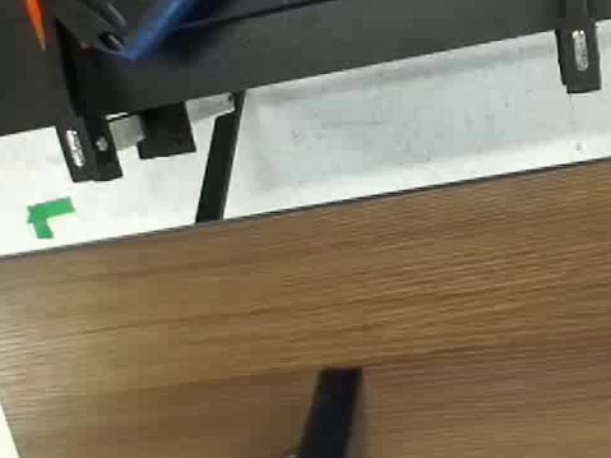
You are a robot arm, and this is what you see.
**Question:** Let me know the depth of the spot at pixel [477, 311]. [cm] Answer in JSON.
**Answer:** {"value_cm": 59.0}

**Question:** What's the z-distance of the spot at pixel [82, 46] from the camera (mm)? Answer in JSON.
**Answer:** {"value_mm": 547}

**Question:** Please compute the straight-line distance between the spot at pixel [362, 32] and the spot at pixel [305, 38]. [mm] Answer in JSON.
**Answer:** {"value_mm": 32}

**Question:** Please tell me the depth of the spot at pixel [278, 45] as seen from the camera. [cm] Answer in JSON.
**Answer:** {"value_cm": 53.5}

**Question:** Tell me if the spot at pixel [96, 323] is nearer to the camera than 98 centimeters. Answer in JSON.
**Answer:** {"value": true}

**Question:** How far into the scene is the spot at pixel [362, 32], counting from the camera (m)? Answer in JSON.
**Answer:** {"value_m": 0.522}

